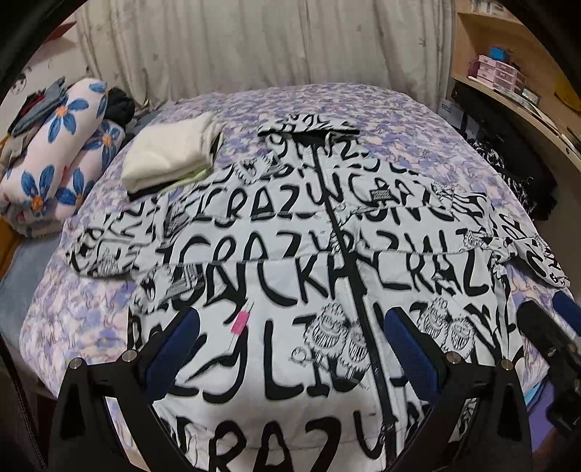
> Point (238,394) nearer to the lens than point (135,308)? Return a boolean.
True
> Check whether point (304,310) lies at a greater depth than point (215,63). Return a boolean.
False
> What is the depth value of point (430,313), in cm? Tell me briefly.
The z-distance from the camera to point (430,313) is 24.6 centimetres.
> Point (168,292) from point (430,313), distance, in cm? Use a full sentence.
Measured point to point, point (168,292) and point (430,313) are 38.4 centimetres apart.
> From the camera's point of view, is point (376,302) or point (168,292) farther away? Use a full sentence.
Of the two, point (168,292) and point (376,302), the farther is point (168,292).
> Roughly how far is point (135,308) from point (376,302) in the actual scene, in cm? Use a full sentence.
Measured in 3D, the distance from point (135,308) to point (376,302) is 34.4 centimetres.
